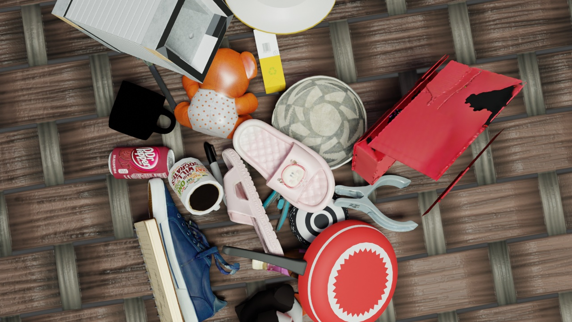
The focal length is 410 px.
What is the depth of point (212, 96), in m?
0.759
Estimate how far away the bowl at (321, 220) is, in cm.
80.4
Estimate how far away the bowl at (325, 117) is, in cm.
79.5
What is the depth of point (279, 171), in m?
0.735
